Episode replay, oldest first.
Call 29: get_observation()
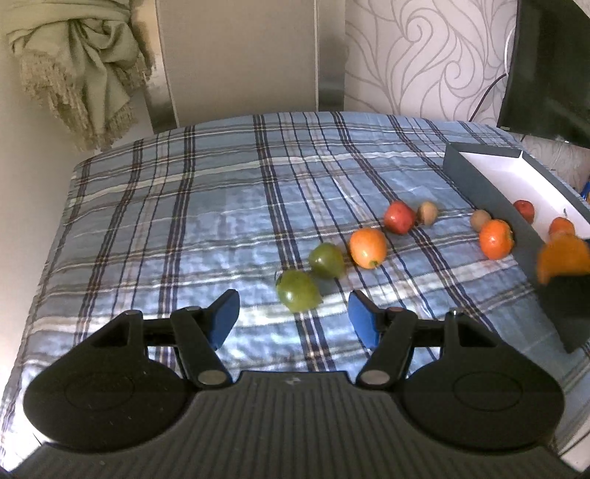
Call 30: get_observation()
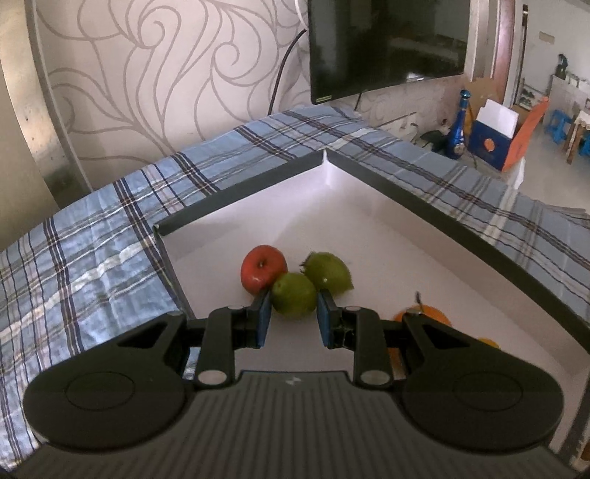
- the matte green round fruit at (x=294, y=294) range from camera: 14.2 cm
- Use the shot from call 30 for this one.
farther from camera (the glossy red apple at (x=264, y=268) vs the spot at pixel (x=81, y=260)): the spot at pixel (x=81, y=260)
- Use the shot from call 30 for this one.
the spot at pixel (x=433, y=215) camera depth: 18.4 cm
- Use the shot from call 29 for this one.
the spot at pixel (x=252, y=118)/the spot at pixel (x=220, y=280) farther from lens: the spot at pixel (x=252, y=118)
